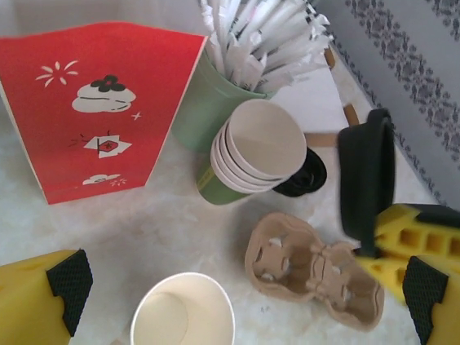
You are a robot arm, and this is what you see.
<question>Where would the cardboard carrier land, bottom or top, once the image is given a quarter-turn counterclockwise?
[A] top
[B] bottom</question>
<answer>A</answer>
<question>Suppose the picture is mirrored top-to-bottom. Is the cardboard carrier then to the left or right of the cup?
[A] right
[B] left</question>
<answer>A</answer>
